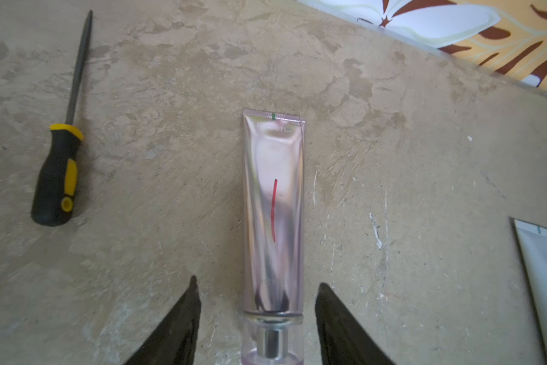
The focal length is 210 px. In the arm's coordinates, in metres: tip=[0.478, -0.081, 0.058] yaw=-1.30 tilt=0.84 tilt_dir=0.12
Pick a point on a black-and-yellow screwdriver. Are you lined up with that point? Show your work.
Black-and-yellow screwdriver: at (56, 174)
Where the gripper would land if lowered straight down: (256, 291)
Error right in the picture ≈ -0.121 m
Error up in the picture ≈ 0.062 m
Picture right, in the arm's axes = (cos(yaw), sin(yaw)) = (cos(-1.30), sin(-1.30)) = (0.267, -0.964)
Picture up, in the arm's axes = (-sin(yaw), cos(yaw)) = (0.964, 0.267)
Move = error right × picture right + error up × picture up = -0.121 × (0.267, -0.964) + 0.062 × (0.964, 0.267) = (0.027, 0.133) m
Target = tip + move = (0.478, -0.081) + (0.027, 0.133) = (0.505, 0.052) m
Distance to move = √(0.027² + 0.133²) = 0.136 m
Lined up (within 0.02 m)? 0.136 ≥ 0.02, so no
